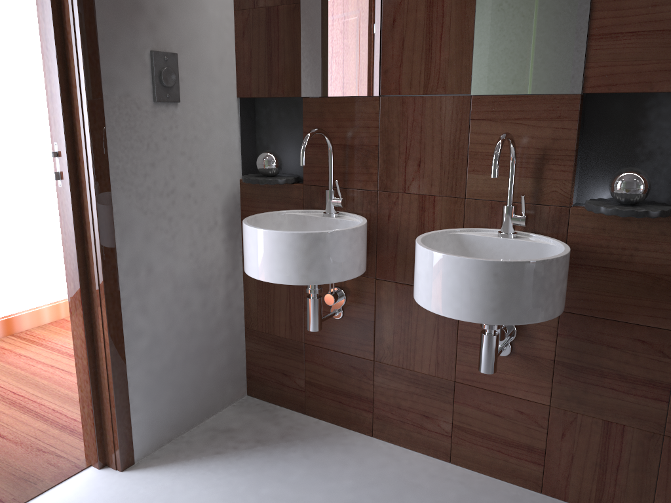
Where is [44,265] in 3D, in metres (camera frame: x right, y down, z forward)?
(-1.69, 0.08, 3.37)

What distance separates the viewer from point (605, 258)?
5.45 ft

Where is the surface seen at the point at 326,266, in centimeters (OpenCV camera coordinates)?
(-3, 5, 178)

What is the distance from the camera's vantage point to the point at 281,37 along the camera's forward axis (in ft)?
6.89

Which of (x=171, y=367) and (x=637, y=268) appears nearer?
(x=637, y=268)

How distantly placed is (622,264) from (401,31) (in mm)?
975

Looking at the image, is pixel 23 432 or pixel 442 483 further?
pixel 23 432

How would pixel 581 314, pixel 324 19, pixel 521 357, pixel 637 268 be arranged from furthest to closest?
1. pixel 324 19
2. pixel 521 357
3. pixel 581 314
4. pixel 637 268

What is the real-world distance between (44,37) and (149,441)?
1.40 m

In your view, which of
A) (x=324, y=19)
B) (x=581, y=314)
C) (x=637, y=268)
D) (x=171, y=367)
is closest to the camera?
(x=637, y=268)

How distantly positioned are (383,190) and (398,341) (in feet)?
1.79

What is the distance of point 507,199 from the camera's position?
67.9 inches

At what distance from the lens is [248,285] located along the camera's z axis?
243 centimetres

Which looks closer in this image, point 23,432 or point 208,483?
point 208,483

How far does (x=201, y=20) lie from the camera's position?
2.06 m

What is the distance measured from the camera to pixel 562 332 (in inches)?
69.6

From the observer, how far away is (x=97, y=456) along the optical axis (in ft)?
6.62

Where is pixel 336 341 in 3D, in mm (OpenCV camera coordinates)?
(4, 347, 2235)

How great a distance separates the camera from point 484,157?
5.88 ft

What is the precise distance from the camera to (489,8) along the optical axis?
1693 mm

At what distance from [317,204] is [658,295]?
115 centimetres

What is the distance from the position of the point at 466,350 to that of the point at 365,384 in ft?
1.47

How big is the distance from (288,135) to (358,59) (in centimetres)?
48
